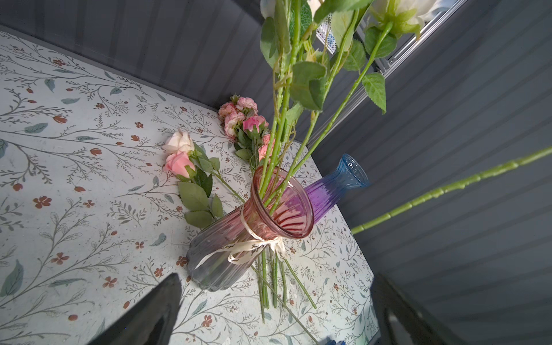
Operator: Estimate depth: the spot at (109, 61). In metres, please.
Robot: about 0.478 metres
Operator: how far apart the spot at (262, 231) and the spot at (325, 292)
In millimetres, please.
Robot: about 373 millimetres
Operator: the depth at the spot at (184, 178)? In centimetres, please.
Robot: about 39.6 centimetres
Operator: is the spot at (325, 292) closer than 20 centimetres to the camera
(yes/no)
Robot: no
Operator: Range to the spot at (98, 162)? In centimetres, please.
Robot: about 33.0 centimetres
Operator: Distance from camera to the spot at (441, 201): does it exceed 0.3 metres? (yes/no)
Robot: yes
